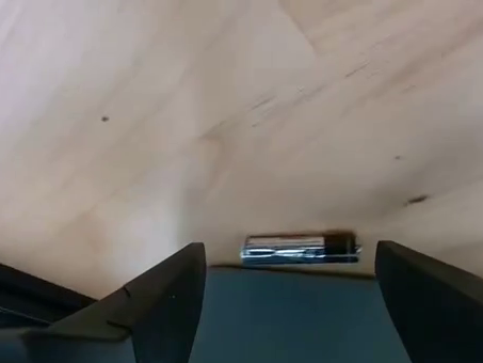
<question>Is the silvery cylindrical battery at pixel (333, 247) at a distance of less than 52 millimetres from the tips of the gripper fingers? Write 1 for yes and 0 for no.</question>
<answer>1</answer>
